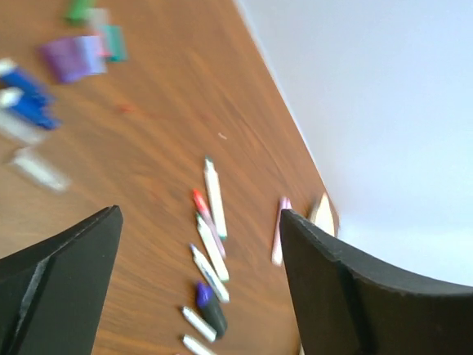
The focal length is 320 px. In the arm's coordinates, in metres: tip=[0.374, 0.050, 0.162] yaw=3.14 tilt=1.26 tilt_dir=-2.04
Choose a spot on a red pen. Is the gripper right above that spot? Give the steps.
Red pen: pixel (201, 205)
Where the gripper would land: (39, 215)
Offset right in the image ≈ 0.189 m
Offset up in the image ≈ 0.013 m
Image right, in the arm's axes = (cos(yaw), sin(yaw)) = (cos(3.14), sin(3.14)) = (-1.000, 0.002)
Image up, in the arm's axes = (-sin(yaw), cos(yaw)) = (-0.002, -1.000)
Move = offset right × image right + offset up × image up = 0.189 × (-1.000, 0.002) + 0.013 × (-0.002, -1.000) = (-0.189, -0.013) m
Goal = tip + move = (0.374, 0.050) + (-0.189, -0.013) = (0.185, 0.037) m
Length of the move = √((-0.189)² + (-0.013)²) = 0.189 m
Lined up (within 0.02 m)? 0.189 ≥ 0.02, so no
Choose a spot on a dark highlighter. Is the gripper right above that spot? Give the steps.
Dark highlighter: pixel (207, 301)
Where the gripper would land: (39, 215)
Offset right in the image ≈ 0.200 m
Offset up in the image ≈ -0.098 m
Image right, in the arm's axes = (cos(yaw), sin(yaw)) = (cos(3.14), sin(3.14)) = (-1.000, 0.002)
Image up, in the arm's axes = (-sin(yaw), cos(yaw)) = (-0.002, -1.000)
Move = offset right × image right + offset up × image up = 0.200 × (-1.000, 0.002) + (-0.098) × (-0.002, -1.000) = (-0.200, 0.098) m
Goal = tip + move = (0.374, 0.050) + (-0.200, 0.098) = (0.174, 0.148) m
Length of the move = √((-0.200)² + 0.098²) = 0.223 m
Lined up (within 0.02 m)? 0.223 ≥ 0.02, so no
